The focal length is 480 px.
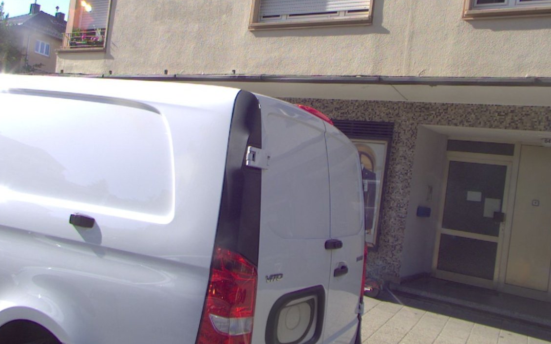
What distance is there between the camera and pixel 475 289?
26.6 ft

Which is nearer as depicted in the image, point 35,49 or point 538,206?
point 538,206

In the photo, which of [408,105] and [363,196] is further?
[408,105]

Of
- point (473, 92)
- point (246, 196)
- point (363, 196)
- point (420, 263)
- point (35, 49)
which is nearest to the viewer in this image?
point (246, 196)

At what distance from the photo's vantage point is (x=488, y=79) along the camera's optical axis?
715 centimetres

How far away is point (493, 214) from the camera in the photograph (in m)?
8.25

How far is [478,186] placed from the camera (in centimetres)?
835

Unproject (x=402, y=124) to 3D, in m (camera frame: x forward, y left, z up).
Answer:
(7.61, -1.95, 0.71)

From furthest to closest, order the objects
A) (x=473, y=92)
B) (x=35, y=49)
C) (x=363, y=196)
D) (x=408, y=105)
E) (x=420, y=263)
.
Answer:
(x=35, y=49)
(x=420, y=263)
(x=408, y=105)
(x=473, y=92)
(x=363, y=196)

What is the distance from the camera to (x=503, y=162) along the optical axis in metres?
8.16

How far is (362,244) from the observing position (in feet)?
8.91

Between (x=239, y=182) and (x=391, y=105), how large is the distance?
21.3 ft

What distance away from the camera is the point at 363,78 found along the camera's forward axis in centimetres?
794

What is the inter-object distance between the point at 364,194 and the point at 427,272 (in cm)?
620

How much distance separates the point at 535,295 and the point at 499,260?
0.69 m

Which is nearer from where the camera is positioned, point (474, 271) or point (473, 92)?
point (473, 92)

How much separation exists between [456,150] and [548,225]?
1.77 metres

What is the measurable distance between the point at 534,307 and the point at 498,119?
2.91 metres

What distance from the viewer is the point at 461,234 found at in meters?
8.36

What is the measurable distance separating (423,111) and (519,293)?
3.21 m

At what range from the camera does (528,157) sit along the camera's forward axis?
8013mm

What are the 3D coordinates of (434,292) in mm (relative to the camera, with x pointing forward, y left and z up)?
(8099, -2599, -1898)

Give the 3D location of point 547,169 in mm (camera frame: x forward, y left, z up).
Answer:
(7897, -4260, 47)
